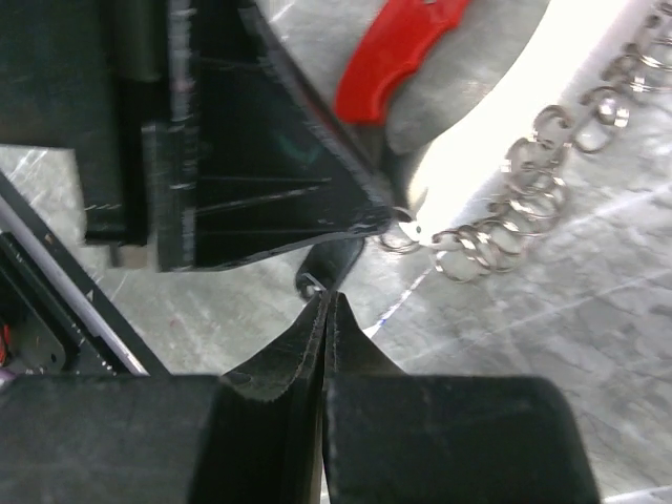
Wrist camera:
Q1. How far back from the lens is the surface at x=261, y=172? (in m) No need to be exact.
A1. 0.13

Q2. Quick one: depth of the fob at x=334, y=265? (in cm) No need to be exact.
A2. 20

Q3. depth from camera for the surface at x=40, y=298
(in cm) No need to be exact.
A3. 31

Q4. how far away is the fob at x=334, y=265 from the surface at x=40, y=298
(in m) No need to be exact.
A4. 0.25

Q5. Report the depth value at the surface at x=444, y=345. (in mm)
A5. 186

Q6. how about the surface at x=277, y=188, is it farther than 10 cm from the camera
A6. Yep

